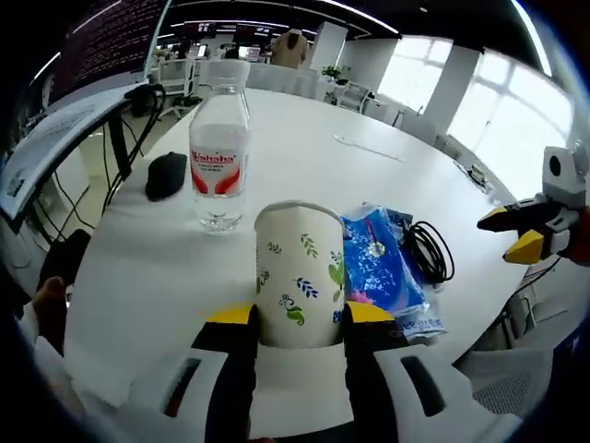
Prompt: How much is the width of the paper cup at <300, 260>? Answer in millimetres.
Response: That'd be about 49 millimetres.

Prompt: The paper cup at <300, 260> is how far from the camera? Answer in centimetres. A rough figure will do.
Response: It's about 10 centimetres away.

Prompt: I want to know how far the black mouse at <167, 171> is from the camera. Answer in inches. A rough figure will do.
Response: 9 inches from the camera.

